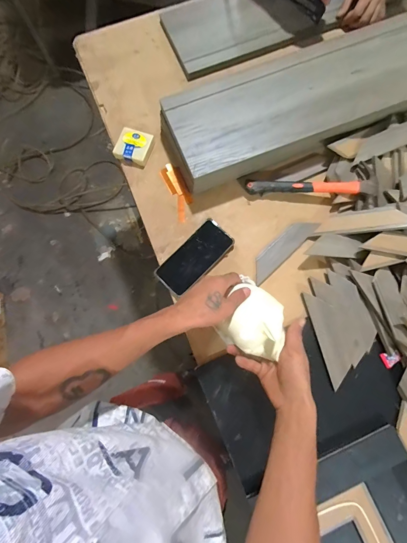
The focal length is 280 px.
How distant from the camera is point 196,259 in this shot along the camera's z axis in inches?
22.04

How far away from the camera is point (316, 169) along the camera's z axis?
23.74 inches

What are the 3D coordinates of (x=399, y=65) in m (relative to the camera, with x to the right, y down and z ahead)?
(0.395, -0.414, 0.556)

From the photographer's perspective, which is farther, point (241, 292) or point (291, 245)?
point (291, 245)

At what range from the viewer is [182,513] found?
307 millimetres

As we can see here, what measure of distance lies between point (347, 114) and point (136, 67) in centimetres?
48.6

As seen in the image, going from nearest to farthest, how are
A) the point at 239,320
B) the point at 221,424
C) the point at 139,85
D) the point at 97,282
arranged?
the point at 239,320 < the point at 221,424 < the point at 139,85 < the point at 97,282

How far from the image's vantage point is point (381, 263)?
0.53m

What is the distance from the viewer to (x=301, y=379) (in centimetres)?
38.0

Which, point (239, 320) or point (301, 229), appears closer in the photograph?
point (239, 320)

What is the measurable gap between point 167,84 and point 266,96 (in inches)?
10.04

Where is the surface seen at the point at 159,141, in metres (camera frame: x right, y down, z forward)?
(-0.101, -0.298, 0.634)

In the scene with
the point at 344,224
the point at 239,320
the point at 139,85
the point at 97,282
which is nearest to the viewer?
the point at 239,320

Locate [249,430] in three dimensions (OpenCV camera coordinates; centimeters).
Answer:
(8.2, 28.4, 49.5)

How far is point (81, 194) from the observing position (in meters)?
1.42

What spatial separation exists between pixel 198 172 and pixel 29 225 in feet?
4.24

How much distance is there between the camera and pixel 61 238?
4.622 feet

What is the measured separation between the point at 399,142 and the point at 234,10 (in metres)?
0.51

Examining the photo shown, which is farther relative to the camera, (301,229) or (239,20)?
(239,20)

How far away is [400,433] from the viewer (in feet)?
1.60

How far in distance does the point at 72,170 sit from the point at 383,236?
4.661 ft

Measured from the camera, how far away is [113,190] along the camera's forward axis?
1.44 m

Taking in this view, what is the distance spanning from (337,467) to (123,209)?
134.5 cm
